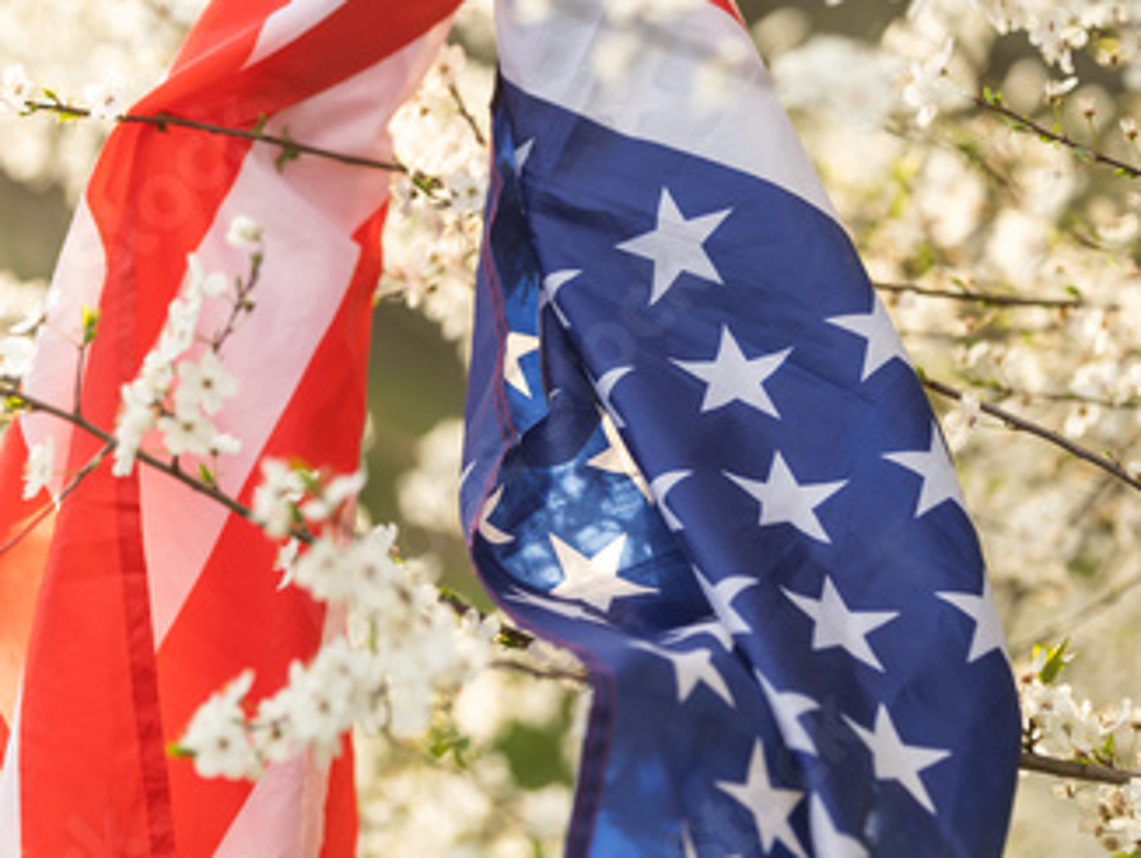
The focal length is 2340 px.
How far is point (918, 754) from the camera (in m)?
1.017
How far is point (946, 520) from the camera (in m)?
1.060
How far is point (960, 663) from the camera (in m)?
1.036
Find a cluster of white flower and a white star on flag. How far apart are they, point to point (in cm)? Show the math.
Cluster of white flower: pixel (351, 663), depth ~ 90.5 cm
White star on flag: pixel (789, 499), depth ~ 106.9 cm
Offset in the image plane ~ 19.5 cm
Depth offset = 106.9 - 90.5 = 16.4 cm
Distance = sqrt(offset in the image plane**2 + depth offset**2) = sqrt(19.5**2 + 16.4**2) = 25.5 cm
